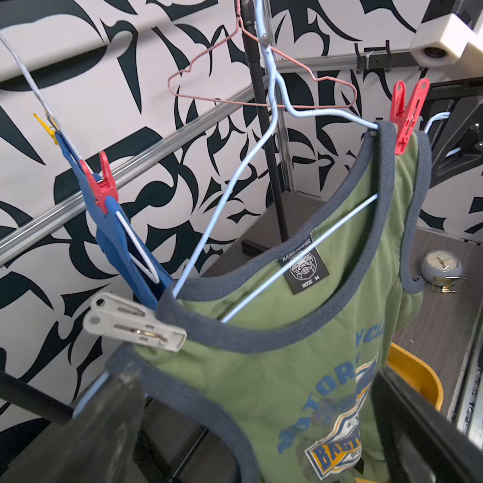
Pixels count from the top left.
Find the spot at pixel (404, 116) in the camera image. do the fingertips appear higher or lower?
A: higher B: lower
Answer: B: lower
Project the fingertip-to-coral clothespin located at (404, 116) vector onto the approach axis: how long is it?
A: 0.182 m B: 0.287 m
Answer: A: 0.182 m
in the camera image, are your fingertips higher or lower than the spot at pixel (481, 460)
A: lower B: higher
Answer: B: higher
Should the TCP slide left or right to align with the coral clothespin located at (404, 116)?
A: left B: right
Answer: B: right
